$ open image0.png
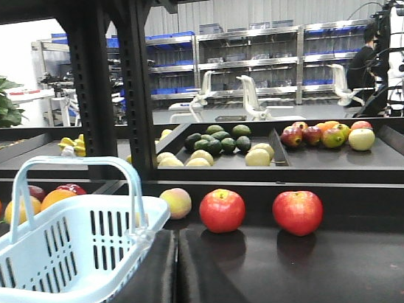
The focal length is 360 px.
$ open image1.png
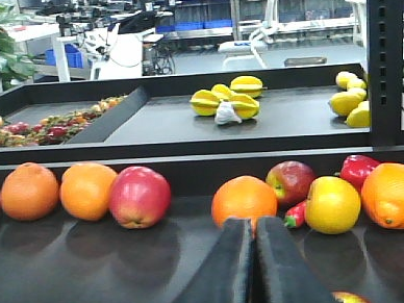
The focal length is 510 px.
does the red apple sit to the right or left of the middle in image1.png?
Left.
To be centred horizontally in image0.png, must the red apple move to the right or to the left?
Left.
